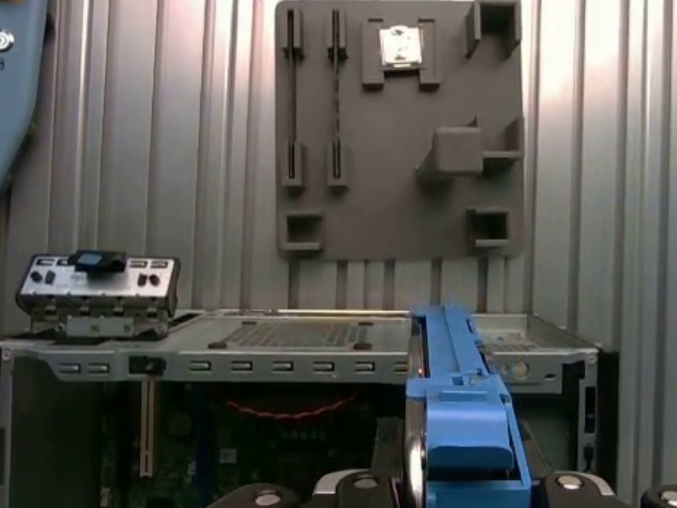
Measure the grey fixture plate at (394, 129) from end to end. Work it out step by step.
True size ≈ 21.8 cm
Edge pixels: (400, 0), (400, 260)
Size in pixels = 260 - 0 = 260 px
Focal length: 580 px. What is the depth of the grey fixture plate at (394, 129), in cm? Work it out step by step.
Depth = focal length · true size / size in pixels = 580 · 21.8 / 260 = 48.6 cm
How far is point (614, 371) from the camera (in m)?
0.324
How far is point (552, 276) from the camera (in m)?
0.498
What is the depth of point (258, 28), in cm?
48.8
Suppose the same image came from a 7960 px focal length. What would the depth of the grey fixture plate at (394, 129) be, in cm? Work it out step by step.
Depth = focal length · true size / size in pixels = 7960 · 21.8 / 260 = 667.4 cm
